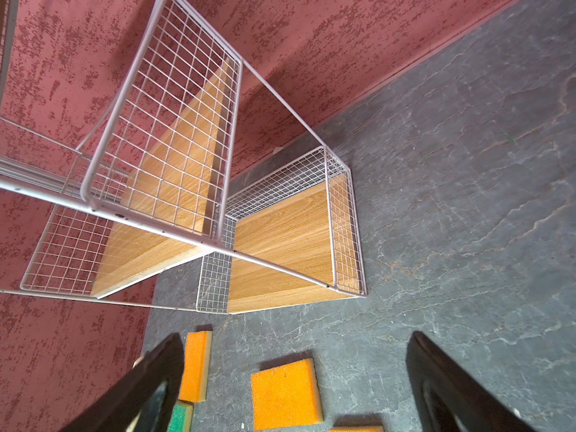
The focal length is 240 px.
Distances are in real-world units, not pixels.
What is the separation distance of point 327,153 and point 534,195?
0.795ft

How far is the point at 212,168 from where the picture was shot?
188 millimetres

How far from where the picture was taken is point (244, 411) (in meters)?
0.414

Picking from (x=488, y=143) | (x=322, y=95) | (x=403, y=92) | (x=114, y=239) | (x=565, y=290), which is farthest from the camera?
(x=322, y=95)

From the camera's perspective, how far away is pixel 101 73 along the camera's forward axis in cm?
43.0

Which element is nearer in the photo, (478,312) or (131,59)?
(478,312)

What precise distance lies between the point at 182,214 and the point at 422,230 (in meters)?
0.285

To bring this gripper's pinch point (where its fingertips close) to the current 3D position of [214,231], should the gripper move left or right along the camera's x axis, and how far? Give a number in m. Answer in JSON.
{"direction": "left", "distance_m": 0.053}

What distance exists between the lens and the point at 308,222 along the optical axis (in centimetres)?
42.9

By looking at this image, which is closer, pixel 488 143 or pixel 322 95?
pixel 488 143

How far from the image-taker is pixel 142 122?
1.744 feet

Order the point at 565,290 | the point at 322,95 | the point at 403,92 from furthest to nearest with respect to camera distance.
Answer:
1. the point at 322,95
2. the point at 403,92
3. the point at 565,290

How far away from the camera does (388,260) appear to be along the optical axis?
33.1 centimetres

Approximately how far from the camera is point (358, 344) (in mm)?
325

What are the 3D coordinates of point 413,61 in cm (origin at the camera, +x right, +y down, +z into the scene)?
(21.3, -24.5, 40.2)

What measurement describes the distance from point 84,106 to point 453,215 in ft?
2.232

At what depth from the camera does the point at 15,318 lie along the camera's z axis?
23.69 inches

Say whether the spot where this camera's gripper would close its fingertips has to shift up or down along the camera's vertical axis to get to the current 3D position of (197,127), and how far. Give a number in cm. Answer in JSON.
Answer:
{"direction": "up", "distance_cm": 13.0}

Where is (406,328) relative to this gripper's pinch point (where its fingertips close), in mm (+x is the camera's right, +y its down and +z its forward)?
(142, 78, 197)

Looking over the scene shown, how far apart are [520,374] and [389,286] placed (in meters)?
0.135

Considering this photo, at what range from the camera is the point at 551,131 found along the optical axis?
256 mm

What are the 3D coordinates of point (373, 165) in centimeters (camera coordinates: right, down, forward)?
(13.9, -7.8, 39.1)

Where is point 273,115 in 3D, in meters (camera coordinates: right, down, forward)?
(-0.032, -0.201, 0.517)

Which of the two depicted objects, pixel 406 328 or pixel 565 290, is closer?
pixel 565 290

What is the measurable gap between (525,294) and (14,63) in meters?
0.781

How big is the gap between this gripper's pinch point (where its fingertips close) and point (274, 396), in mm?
333

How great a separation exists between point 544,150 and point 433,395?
312mm
